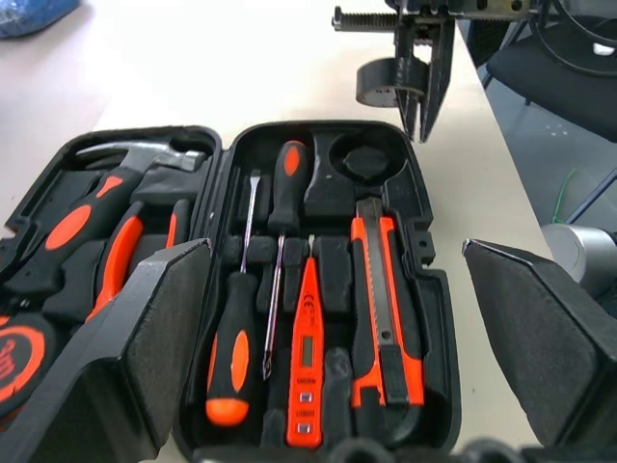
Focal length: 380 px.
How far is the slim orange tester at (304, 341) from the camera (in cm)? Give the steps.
Actual span ≈ 1.7 cm
Edge pixels: (292, 341), (323, 342)
Apparent span = √((323 - 292)² + (342 - 341)²) = 31 px
Distance from the camera = focal length · actual span / apparent span = 380 · 1.7 / 31 = 20.8 cm
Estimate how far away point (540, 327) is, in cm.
7.1
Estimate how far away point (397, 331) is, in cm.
21.0
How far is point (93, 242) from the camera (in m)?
0.26
